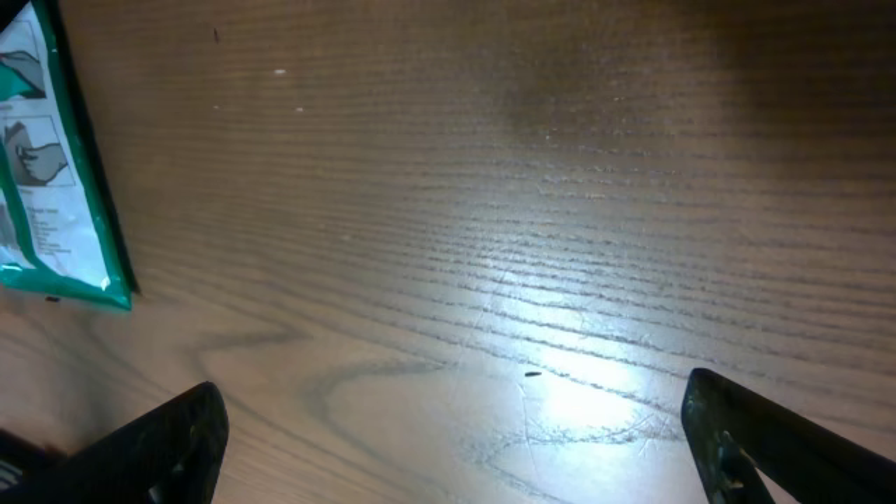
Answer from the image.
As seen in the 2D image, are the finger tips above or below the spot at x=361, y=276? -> The finger tips appear below the spot at x=361, y=276 in the 2D image.
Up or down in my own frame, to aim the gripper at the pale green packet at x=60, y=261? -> In the gripper's own frame, the vertical direction toward the pale green packet at x=60, y=261 is down.
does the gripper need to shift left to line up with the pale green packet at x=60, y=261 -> yes
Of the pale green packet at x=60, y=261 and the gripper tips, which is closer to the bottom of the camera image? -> The gripper tips are closer to the bottom edge than the pale green packet at x=60, y=261.
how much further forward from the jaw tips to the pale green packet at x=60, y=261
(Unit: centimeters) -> Depth-wise, along the approach, the pale green packet at x=60, y=261 lies in front of the fingers by 18.1 cm.
